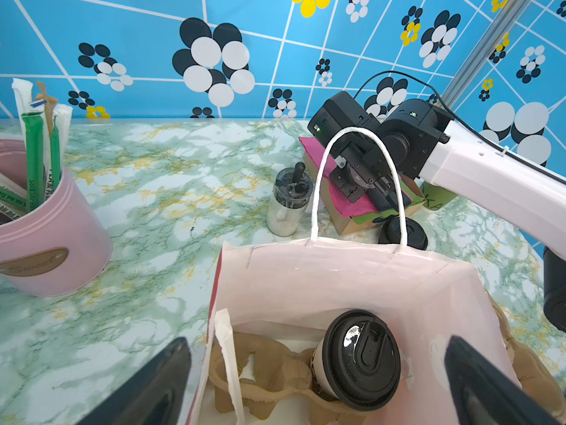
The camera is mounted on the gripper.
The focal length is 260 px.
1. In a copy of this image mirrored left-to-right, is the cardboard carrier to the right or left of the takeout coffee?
Right
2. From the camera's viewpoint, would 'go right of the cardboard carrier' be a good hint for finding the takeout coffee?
Yes
